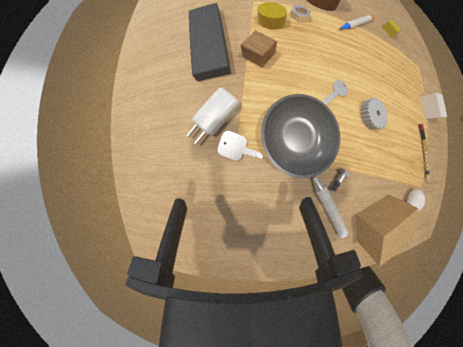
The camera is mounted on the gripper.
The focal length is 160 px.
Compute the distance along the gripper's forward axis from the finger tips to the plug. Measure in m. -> about 0.075 m
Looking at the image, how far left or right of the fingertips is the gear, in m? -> right: 0.150 m
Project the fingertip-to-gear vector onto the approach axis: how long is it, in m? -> about 0.058 m
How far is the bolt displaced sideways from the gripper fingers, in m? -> right: 0.112 m
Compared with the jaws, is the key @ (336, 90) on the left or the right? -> right
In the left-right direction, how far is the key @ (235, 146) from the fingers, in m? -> left: 0.006 m
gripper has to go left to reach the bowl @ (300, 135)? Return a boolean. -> false
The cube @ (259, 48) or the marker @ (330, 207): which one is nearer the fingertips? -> the marker
